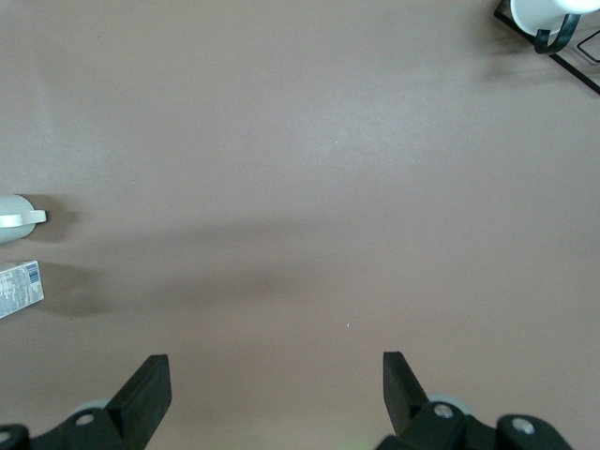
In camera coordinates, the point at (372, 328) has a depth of 632 mm.
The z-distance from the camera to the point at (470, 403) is 650 mm.
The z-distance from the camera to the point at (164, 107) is 584 mm.
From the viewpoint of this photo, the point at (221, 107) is 582 mm away.
